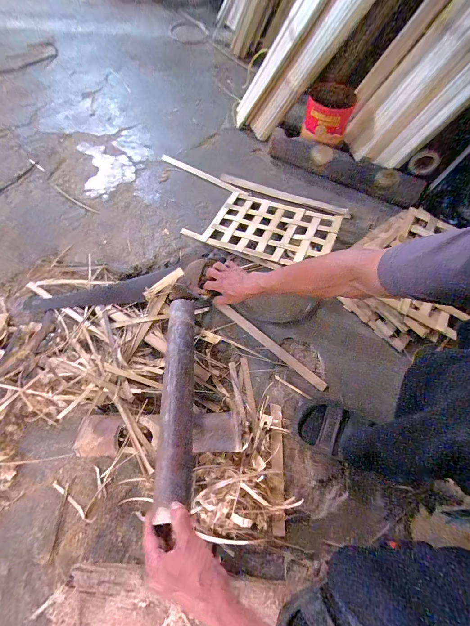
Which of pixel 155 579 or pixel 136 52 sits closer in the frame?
pixel 155 579

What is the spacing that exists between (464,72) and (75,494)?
1.248 meters

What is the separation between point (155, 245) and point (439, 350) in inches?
30.41

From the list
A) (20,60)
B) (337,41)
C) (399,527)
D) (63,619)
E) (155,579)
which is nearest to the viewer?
(155,579)

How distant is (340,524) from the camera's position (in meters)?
0.496

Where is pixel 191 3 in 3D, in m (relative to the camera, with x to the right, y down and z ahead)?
(-0.190, -1.342, 1.130)

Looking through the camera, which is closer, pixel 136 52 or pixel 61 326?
pixel 61 326

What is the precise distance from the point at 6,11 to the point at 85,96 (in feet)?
1.409

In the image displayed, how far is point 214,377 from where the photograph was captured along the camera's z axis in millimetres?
580

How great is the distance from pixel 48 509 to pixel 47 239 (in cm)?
65.5

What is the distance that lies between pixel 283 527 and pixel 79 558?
1.179 ft

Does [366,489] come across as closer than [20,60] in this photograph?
Yes

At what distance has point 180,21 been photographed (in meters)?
1.149

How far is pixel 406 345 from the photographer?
61.9 centimetres

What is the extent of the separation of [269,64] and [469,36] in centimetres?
45.8

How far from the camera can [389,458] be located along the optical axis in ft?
1.745

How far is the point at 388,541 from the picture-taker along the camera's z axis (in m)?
0.484

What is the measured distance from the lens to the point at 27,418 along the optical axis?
0.543 meters

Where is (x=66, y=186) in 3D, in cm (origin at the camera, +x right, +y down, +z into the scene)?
(-53.8, -40.5, 83.3)

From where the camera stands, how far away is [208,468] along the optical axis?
0.497 meters

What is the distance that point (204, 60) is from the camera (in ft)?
3.356

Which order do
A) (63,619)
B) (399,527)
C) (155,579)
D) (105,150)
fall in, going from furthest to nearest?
(105,150) > (399,527) > (63,619) > (155,579)

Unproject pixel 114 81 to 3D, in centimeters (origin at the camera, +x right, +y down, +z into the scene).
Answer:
(-50.4, -97.0, 109.1)
